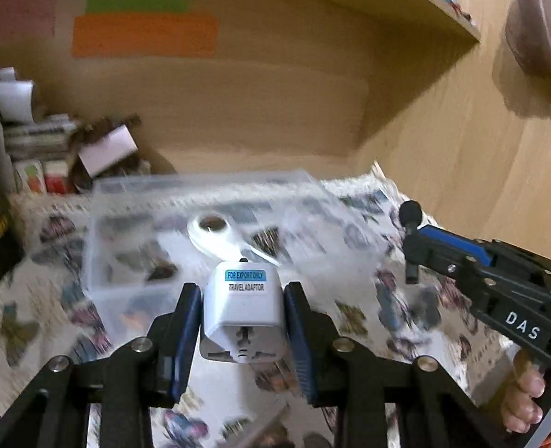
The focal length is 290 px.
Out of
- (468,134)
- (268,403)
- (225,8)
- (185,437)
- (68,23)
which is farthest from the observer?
(468,134)

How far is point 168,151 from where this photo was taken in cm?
41.0

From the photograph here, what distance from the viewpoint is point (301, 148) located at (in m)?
0.522

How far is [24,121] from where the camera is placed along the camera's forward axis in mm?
205

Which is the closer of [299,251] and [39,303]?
[39,303]

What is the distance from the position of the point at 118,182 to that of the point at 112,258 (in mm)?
81

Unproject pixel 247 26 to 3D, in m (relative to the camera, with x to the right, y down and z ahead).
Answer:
(-0.033, -0.293, 0.349)

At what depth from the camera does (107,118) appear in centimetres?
30.5

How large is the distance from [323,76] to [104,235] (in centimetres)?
42.9

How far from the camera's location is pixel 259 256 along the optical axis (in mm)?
297

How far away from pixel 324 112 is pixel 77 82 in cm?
41.9

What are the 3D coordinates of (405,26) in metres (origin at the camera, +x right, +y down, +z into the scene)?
(0.246, -0.349, 0.384)

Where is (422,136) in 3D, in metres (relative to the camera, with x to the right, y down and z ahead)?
(0.255, -0.146, 0.425)

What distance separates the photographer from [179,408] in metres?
0.165

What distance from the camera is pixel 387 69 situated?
45.7cm

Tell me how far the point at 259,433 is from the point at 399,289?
243mm

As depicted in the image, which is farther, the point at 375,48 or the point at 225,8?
the point at 375,48

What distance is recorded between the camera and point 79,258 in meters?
0.245

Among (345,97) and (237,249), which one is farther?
(345,97)

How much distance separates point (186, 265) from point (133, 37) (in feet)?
1.014

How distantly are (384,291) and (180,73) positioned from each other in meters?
0.396

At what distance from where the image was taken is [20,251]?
221mm

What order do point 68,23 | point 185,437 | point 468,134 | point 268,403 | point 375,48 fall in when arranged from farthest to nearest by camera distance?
1. point 375,48
2. point 468,134
3. point 68,23
4. point 268,403
5. point 185,437
